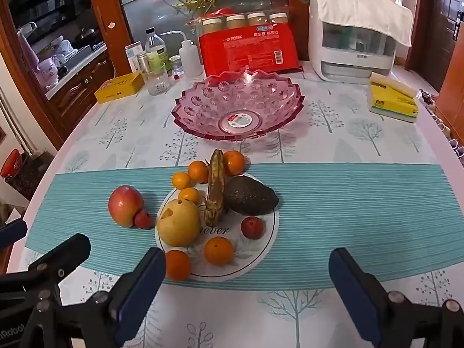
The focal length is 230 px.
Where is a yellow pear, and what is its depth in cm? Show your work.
Location: (179, 223)
Opposite edges: (178, 199), (178, 246)
Size in the image = 246 − 199 = 47 px
Real size ≈ 6.7 cm
Distance = focal length × real size ÷ size in the image = 230 × 6.7 ÷ 47 = 32.8 cm
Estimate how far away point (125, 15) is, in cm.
57.4
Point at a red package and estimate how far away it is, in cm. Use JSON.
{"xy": [266, 47], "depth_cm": 56.5}
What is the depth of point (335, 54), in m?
0.506
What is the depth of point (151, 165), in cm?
44.5
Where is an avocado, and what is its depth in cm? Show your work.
Location: (247, 196)
Opposite edges: (225, 185), (273, 209)
Size in the image = √((273 − 225)² + (209 − 185)²) = 54 px
Real size ≈ 8.0 cm
Distance = focal length × real size ÷ size in the image = 230 × 8.0 ÷ 54 = 34.1 cm
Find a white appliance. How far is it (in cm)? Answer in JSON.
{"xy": [356, 27], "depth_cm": 44.6}
